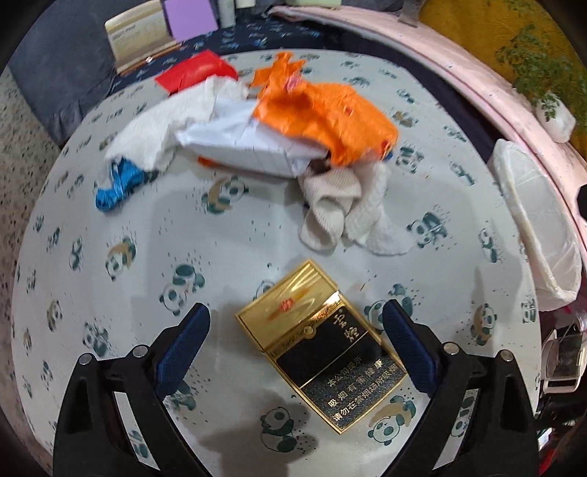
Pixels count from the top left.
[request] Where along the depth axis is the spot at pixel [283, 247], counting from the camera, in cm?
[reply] 14.6 cm
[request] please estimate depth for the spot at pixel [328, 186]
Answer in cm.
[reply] 12.0 cm
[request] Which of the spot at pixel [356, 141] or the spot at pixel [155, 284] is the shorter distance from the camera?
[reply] the spot at pixel [356, 141]
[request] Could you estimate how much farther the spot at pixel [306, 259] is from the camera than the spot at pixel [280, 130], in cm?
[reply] 3.0 cm
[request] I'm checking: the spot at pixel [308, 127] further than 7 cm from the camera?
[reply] yes
